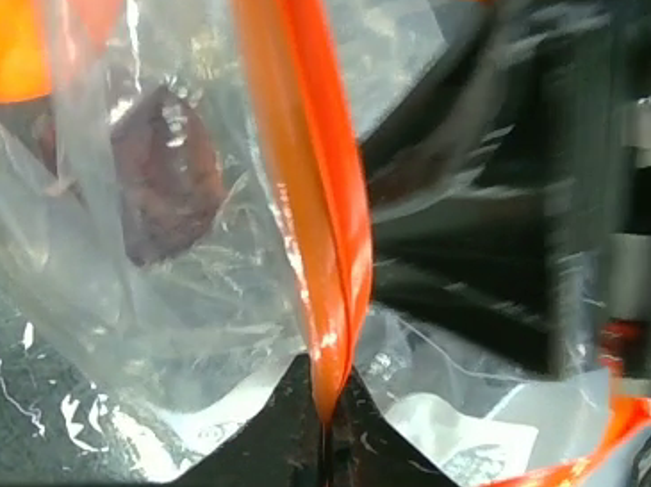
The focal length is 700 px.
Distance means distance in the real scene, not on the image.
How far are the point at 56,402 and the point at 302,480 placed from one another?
25.8 centimetres

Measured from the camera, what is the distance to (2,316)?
0.281 meters

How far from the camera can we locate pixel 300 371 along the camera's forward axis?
0.424ft

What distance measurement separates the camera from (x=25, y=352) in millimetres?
292

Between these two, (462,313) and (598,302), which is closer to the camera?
(598,302)

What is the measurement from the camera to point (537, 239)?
0.143 m

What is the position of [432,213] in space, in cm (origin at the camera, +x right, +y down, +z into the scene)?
(2.4, -0.7, 15.4)

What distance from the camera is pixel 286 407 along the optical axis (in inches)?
4.31

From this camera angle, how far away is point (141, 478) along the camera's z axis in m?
0.352

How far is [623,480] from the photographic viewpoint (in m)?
0.846

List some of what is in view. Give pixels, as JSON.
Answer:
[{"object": "red-orange zip strip", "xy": [304, 166]}]

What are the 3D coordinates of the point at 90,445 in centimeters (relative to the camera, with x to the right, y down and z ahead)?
(-11.1, 9.6, 32.6)

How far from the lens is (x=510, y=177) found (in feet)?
0.464

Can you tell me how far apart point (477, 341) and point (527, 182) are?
4.3 centimetres

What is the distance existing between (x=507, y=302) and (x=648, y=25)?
63 millimetres
